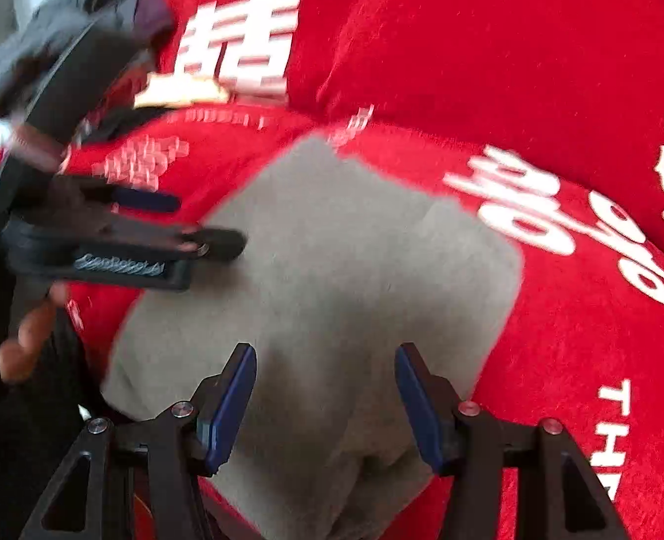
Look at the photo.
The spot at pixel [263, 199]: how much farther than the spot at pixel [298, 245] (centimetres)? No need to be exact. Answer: 4
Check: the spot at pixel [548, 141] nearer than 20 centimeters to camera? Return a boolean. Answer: False
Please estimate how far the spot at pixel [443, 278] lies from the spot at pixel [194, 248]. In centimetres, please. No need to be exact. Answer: 13
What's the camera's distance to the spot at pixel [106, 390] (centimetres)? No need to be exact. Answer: 15
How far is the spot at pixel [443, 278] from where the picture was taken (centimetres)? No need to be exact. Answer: 17
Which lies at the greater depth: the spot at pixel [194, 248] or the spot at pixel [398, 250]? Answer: spot at pixel [398, 250]
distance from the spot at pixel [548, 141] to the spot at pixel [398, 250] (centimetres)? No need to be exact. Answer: 34
